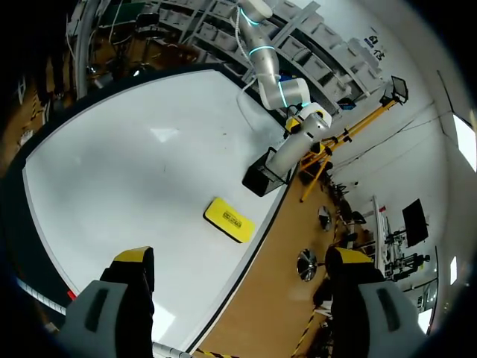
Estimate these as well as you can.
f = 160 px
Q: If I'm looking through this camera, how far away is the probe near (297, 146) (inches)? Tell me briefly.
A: The probe near (297, 146) lies at roughly 11 in from the camera.
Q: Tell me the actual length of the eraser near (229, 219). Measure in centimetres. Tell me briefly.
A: A ruler laid along the eraser near (229, 219) would read about 11 cm.
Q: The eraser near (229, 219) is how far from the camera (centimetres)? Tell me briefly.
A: Along the camera's viewing axis, the eraser near (229, 219) is 32 cm out.
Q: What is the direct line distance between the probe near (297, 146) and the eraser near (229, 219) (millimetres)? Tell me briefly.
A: The estimated distance from the eraser near (229, 219) to the probe near (297, 146) is 205 mm.
